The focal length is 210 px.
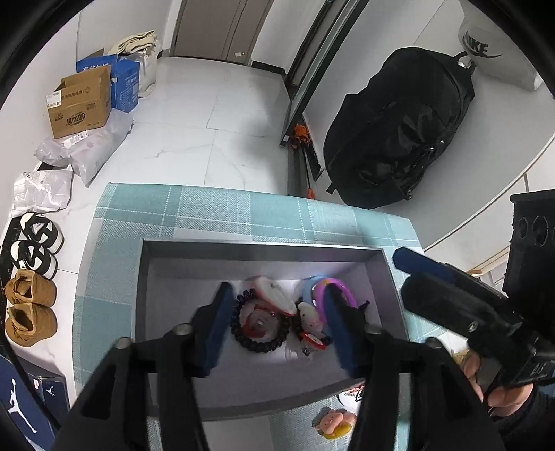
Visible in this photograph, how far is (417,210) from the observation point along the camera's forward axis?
440 millimetres

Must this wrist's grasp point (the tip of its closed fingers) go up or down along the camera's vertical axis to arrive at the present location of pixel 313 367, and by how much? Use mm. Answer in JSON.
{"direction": "down", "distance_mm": 75}

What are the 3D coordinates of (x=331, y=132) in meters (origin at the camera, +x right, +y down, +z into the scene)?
(0.154, -0.293, 0.539)

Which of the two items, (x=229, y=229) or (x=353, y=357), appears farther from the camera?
(x=229, y=229)

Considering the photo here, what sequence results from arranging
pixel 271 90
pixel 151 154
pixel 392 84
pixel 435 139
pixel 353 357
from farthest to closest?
pixel 271 90
pixel 151 154
pixel 392 84
pixel 435 139
pixel 353 357

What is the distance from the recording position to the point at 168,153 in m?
0.76

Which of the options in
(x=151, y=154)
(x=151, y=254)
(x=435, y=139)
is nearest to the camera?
(x=151, y=254)

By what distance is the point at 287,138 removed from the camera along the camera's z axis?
3.138ft

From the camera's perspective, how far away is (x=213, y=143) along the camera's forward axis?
874 mm

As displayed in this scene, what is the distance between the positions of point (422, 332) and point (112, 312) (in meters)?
0.34

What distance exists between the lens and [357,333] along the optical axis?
2.88 inches

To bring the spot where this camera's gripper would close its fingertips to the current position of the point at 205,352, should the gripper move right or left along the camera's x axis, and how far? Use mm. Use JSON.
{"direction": "left", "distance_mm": 26}

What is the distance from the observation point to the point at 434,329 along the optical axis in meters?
0.22

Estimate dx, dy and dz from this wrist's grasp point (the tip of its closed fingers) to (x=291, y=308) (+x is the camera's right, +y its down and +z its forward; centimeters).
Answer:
(1.2, 2.2, 3.3)

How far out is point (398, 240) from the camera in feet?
0.94

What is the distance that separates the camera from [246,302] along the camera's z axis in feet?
0.53

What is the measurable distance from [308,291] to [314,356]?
0.06 metres

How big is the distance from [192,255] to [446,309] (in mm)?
140

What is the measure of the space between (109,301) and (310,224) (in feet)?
0.70

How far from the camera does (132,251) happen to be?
151mm

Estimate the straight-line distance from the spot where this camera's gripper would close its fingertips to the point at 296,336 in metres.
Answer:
0.06

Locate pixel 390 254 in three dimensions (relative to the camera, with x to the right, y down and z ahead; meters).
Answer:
(0.154, 0.024, 0.263)

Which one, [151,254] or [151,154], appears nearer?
[151,254]

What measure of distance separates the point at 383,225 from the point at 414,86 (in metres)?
0.30

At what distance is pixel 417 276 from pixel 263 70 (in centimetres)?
238.8

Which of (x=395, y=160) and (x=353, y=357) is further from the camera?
(x=395, y=160)

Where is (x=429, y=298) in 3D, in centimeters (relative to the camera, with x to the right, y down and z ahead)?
(6.5, 2.7, 7.2)
